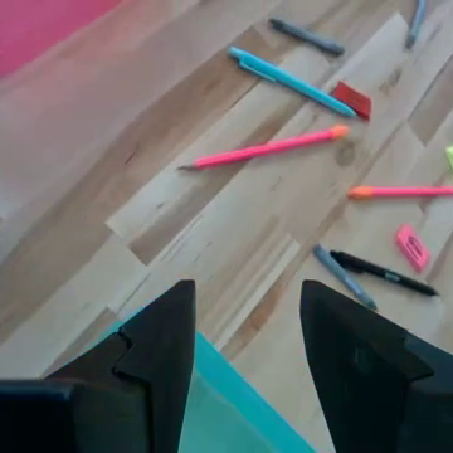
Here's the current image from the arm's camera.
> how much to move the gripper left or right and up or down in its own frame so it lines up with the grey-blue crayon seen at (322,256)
right: 0.084 meters, down: 0.094 meters
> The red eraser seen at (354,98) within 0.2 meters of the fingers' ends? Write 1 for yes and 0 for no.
0
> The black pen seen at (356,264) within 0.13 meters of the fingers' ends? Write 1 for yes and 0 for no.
0
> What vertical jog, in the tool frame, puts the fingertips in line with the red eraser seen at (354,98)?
up: 0.040 meters
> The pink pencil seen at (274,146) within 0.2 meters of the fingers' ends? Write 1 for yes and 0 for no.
0
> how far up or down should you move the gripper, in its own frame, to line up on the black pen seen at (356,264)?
down: 0.107 meters
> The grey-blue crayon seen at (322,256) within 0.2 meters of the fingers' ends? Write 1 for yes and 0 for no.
0
